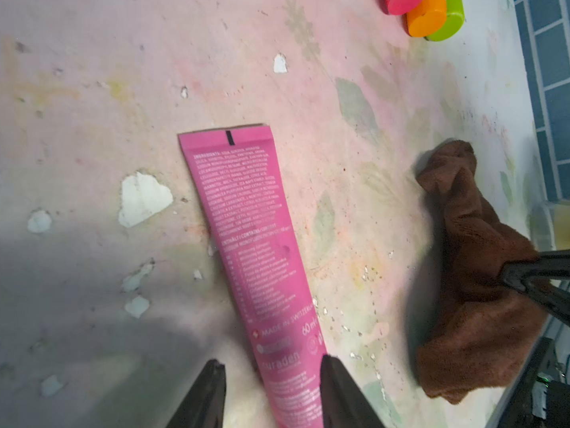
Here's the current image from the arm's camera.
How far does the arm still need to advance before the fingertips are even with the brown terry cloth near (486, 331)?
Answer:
~5.8 centimetres
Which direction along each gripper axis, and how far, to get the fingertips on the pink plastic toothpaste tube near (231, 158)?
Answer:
1.9 centimetres left, 5.2 centimetres up, 5.3 centimetres forward
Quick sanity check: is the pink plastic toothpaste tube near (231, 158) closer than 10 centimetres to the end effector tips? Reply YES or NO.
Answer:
YES
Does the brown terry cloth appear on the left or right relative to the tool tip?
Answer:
right
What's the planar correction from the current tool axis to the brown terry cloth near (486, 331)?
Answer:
13.8 centimetres right, 5.6 centimetres down
